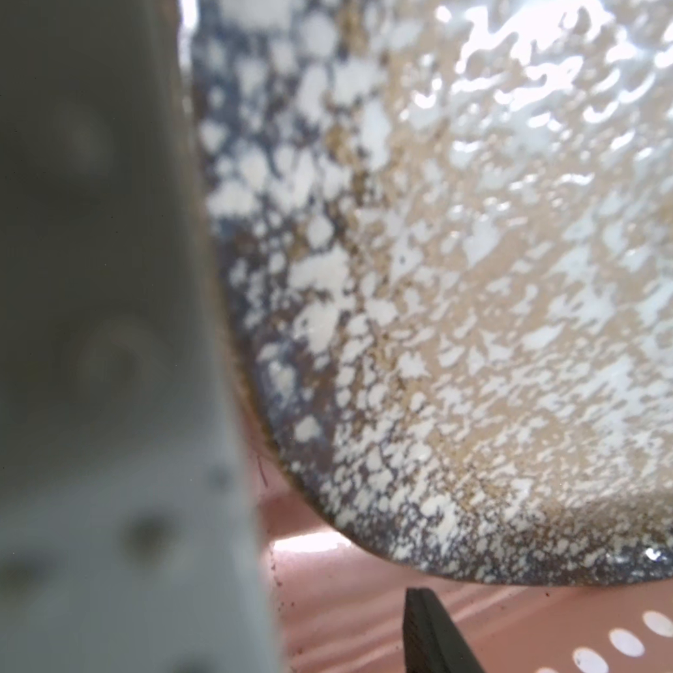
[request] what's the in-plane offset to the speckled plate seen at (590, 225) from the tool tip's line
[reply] 46mm to the right and 74mm up, then it's aligned.
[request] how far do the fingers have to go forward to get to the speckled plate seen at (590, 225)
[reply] Approx. 18mm.
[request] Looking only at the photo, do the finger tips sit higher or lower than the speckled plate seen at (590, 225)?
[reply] The finger tips are lower in the photo.
